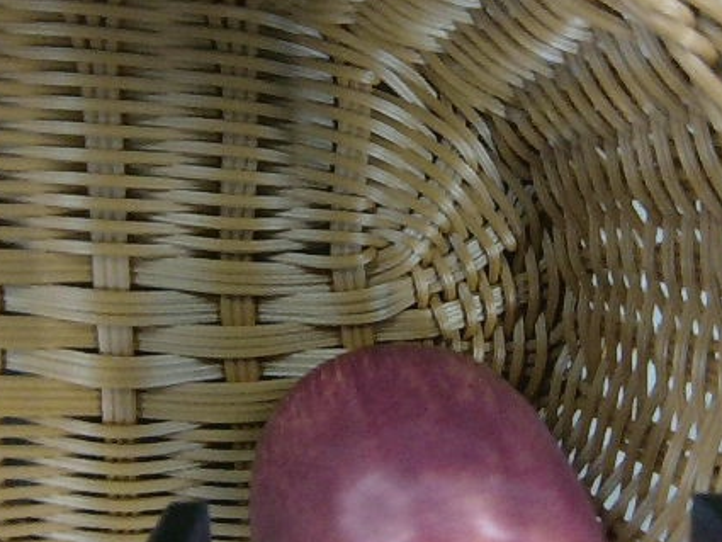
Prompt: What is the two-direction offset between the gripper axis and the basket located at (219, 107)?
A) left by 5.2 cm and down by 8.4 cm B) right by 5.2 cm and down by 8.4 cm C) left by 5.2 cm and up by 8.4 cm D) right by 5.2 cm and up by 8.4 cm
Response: C

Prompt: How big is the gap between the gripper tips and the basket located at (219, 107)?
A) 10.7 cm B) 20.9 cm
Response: A

